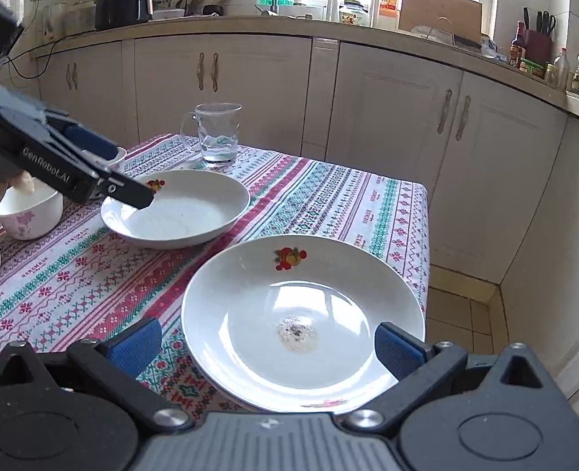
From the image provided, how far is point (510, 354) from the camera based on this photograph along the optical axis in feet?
0.24

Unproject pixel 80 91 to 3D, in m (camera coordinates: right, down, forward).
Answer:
(-1.011, -0.723, 1.274)

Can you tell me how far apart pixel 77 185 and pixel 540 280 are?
1.04 m

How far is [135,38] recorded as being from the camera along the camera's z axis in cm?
103.9

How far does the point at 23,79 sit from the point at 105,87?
627 millimetres

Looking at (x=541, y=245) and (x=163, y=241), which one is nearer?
(x=163, y=241)

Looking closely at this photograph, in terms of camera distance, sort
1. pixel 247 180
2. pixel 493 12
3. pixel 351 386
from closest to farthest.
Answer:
pixel 351 386 → pixel 247 180 → pixel 493 12

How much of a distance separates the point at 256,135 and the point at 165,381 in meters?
1.02

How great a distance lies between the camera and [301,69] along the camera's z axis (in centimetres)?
95.0

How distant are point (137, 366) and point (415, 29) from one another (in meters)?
1.43

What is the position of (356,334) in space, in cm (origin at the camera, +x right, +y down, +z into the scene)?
(5.5, 7.9, 25.6)

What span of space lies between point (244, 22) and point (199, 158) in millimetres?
629

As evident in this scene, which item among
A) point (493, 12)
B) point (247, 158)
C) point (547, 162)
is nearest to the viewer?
point (247, 158)

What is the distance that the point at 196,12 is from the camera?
1.34m

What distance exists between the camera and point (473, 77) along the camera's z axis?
766 mm

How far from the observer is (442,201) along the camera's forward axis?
3.271 ft

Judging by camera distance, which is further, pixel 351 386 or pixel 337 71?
pixel 337 71

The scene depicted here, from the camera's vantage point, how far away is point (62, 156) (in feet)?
0.55

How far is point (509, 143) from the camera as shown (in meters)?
0.81

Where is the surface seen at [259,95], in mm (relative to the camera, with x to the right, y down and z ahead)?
(-94, -471, 1041)

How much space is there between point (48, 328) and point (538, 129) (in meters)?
1.17

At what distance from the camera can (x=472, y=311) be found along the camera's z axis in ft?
3.51

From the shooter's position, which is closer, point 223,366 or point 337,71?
point 223,366
